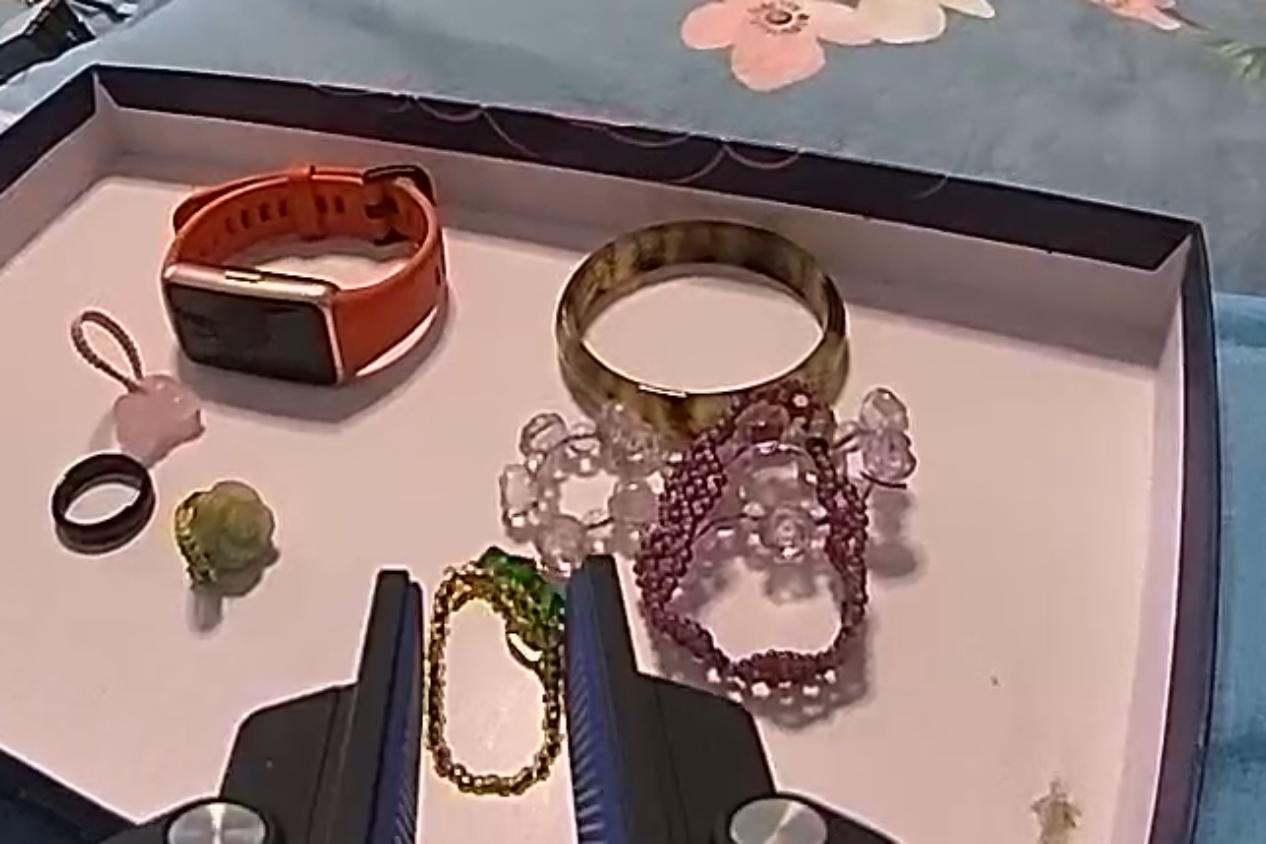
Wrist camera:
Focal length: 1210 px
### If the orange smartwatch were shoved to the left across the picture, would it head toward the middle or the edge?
the edge

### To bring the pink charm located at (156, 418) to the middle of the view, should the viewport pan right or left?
left

